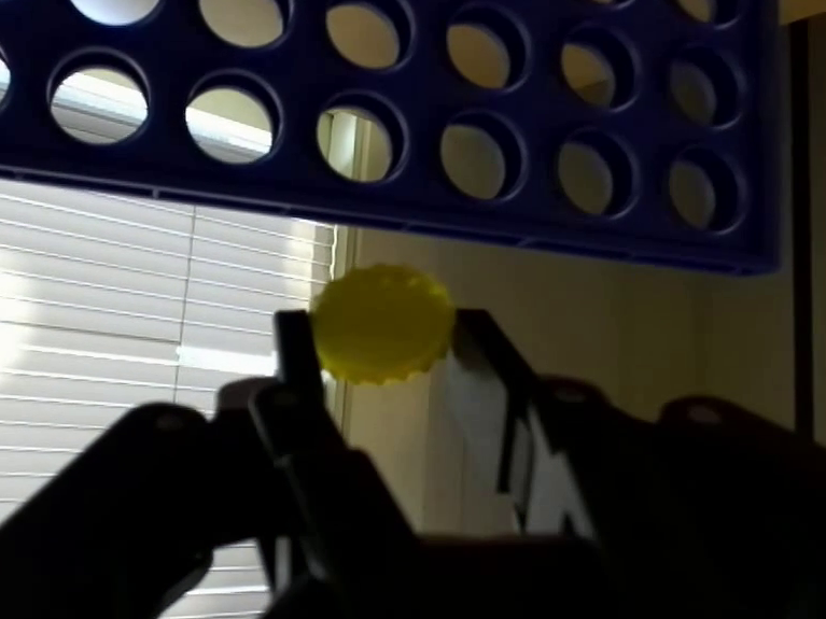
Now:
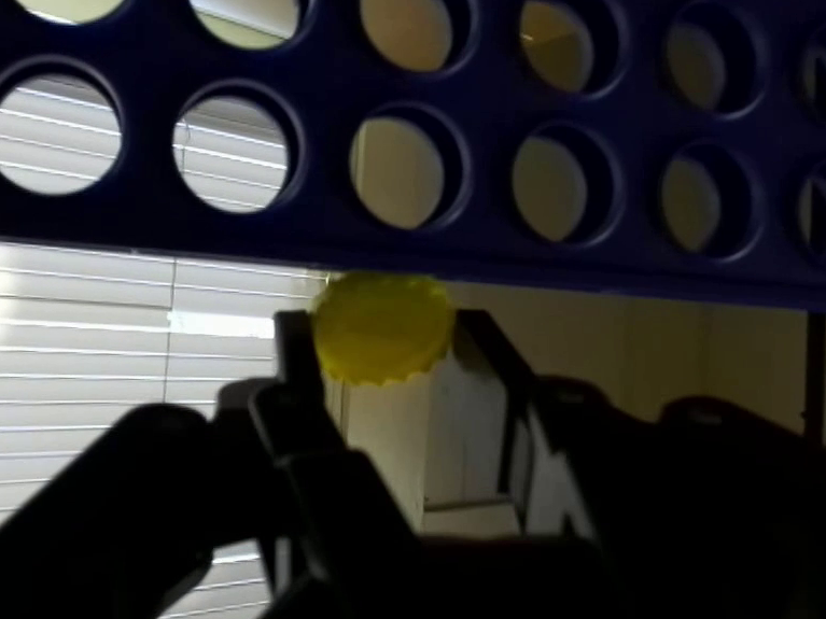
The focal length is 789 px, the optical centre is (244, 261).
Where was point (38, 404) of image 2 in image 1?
[52, 426]
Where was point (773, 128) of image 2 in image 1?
[648, 120]
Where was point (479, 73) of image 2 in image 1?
[417, 71]
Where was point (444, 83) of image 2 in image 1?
[390, 78]
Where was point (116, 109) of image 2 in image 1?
[145, 88]
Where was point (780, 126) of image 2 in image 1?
[653, 119]
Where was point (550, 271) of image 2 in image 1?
[473, 220]
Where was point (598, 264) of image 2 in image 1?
[510, 216]
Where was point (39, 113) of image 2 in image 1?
hidden
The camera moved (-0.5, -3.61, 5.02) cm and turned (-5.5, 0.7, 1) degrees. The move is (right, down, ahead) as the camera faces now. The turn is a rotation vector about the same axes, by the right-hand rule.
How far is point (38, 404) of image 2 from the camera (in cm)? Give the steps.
Same point in image 1: (52, 426)
Lens distortion: small
With the camera's turn undone = (52, 426) rotated by (5.5, -0.7, -1) degrees = (47, 352)
Parallax in y = 352 − 404 = -52 px
Pixels from centre = 352 − 261 = 91 px
Depth = (focal length × move down − pixels from centre × move ahead) ÷ parallax = (789 × (-3.61) − 91 × 5.02) ÷ (-52) = (-2848.29 − 456.82) ÷ (-52) = -3305.11 ÷ (-52) = 63.6 cm
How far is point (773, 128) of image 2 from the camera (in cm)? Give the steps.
Same point in image 1: (648, 120)
Lens distortion: small
With the camera's turn undone = (648, 120) rotated by (5.5, -0.7, -1) degrees = (642, 34)
Parallax in x = 642 − 773 = -131 px
Pixels from centre = 642 − 244 = 398 px
Depth = (focal length × move right − pixels from centre × move ahead) ÷ parallax = (789 × (-0.5) − 398 × 5.02) ÷ (-131) = (-394.5 − 1997.96) ÷ (-131) = -2392.46 ÷ (-131) = 18.3 cm
